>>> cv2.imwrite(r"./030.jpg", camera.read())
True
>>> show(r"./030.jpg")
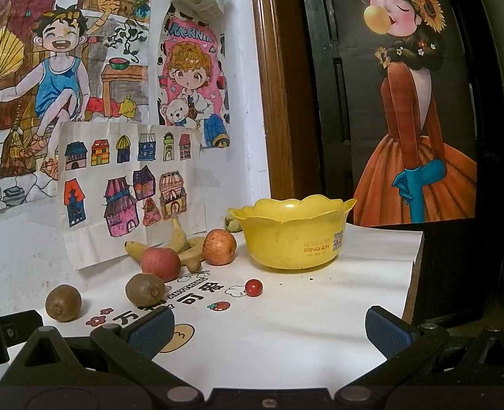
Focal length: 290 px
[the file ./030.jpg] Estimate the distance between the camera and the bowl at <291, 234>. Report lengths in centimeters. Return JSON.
{"value_cm": 43.2}
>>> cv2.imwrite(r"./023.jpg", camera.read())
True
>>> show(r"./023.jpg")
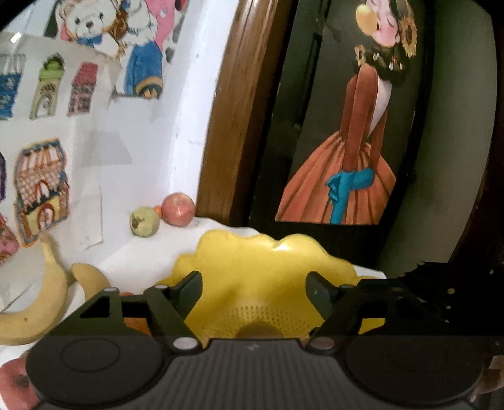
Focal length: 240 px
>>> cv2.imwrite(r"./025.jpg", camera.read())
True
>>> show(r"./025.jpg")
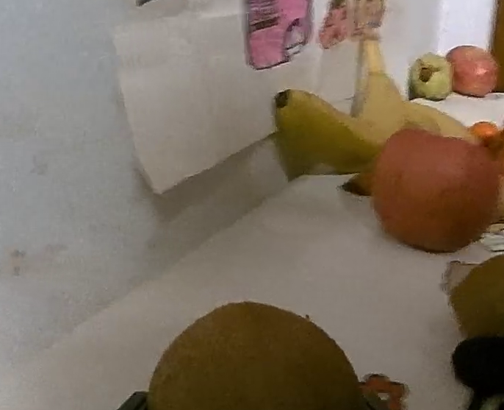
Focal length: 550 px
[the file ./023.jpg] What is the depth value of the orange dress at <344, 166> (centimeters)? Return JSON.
{"value_cm": 78.2}
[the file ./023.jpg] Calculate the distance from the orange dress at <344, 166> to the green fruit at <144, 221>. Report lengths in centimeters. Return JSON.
{"value_cm": 69.0}
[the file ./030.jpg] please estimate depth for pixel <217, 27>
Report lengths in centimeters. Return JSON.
{"value_cm": 76.1}
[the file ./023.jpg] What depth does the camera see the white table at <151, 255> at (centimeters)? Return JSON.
{"value_cm": 33.8}
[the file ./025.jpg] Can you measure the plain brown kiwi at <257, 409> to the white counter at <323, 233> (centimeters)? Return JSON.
{"value_cm": 18.1}
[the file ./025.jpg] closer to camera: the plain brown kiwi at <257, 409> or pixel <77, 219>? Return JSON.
{"value": "plain brown kiwi at <257, 409>"}
